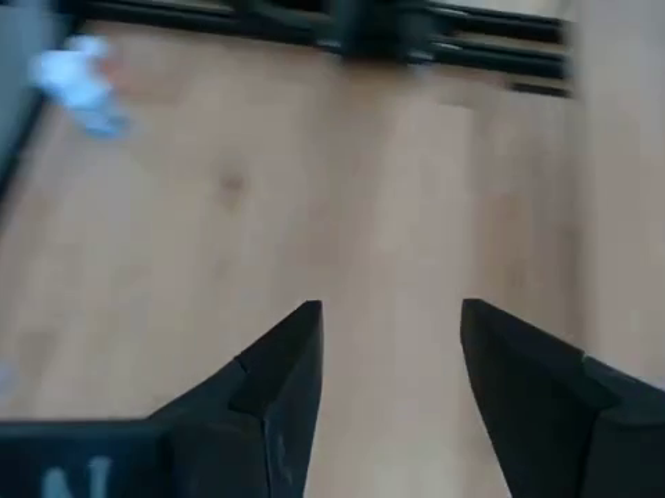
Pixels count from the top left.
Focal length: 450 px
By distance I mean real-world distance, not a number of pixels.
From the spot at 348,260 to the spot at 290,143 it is 151 millimeters.
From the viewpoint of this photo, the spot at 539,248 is 449 millimeters away.
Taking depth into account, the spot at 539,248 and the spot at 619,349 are 193 millimeters apart.
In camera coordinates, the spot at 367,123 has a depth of 503 millimeters.
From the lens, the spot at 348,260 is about 447 millimeters away.
